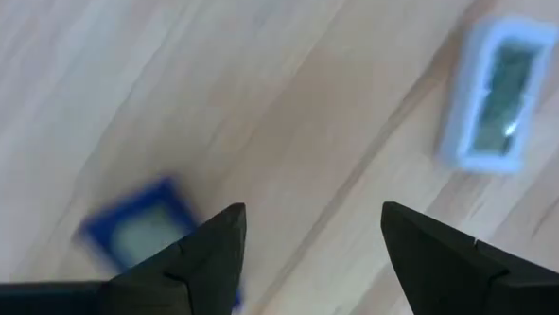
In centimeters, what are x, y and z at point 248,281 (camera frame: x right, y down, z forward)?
(-1.5, 6.0, 14.7)

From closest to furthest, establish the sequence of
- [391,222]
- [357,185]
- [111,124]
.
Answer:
[391,222] → [111,124] → [357,185]

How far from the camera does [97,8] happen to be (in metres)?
0.107

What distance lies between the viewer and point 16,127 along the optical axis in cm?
11.2

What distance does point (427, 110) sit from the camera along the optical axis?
5.62 inches

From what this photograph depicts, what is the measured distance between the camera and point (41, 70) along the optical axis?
0.357 feet

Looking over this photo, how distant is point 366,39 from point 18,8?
4.98 inches

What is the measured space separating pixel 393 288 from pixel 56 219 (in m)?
0.165

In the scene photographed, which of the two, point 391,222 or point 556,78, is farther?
point 556,78

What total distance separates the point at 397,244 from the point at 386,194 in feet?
0.198

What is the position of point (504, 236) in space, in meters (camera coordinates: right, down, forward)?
(0.131, 0.046, 0.174)

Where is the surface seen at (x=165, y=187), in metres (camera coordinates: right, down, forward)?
(-0.048, 0.013, 0.128)

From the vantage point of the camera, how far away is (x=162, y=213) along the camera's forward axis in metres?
0.130

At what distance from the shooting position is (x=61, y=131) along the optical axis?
0.115 metres

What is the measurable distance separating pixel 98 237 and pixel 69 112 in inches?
2.06

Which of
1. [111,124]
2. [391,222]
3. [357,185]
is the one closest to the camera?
[391,222]

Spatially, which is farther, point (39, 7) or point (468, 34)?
point (468, 34)

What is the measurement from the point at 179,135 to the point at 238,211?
0.046 m

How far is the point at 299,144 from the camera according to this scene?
0.442 ft

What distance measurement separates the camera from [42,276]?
0.127m

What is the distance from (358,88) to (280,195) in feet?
0.193

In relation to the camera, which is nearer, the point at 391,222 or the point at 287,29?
the point at 391,222

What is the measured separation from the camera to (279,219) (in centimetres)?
14.2
